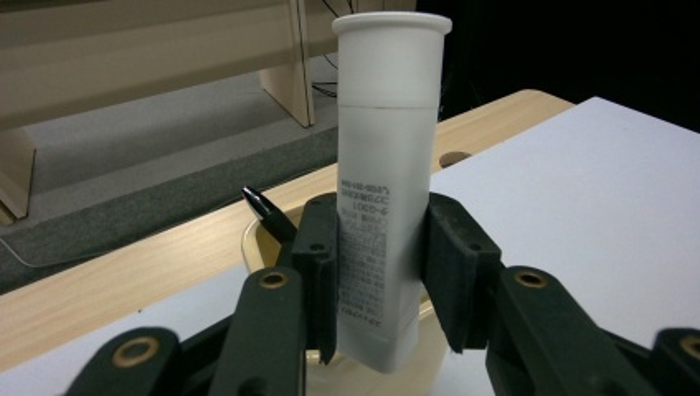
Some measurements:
depth gap the spot at (324,99) vs the spot at (364,28): 1903mm
estimated depth of the spot at (301,147): 1652mm
farthest of the spot at (187,320) and the spot at (487,315): The spot at (187,320)
camera-to-spot at (344,282) distance: 96mm
distance camera to the spot at (291,124): 1805mm
dist the spot at (344,282) to the spot at (187,320): 209mm
